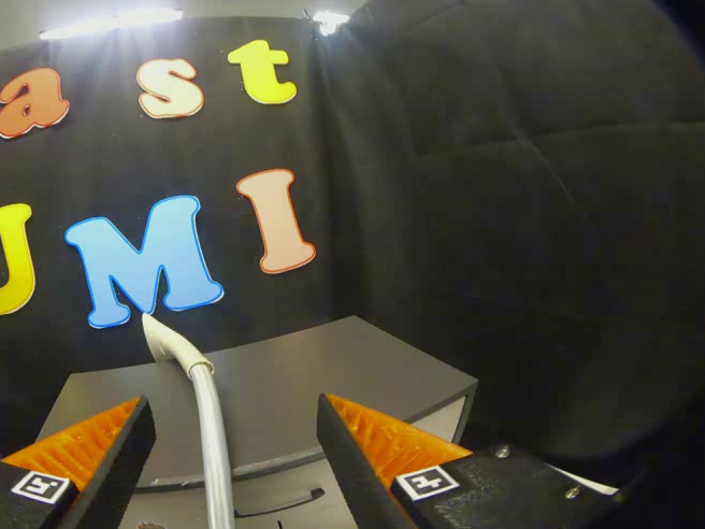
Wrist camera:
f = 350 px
the grey cabinet at pixel (308,379) camera range (centimetres): 45
the spot at (76,114) camera range (centimetres): 64
the spot at (466,406) camera range (centimetres): 40
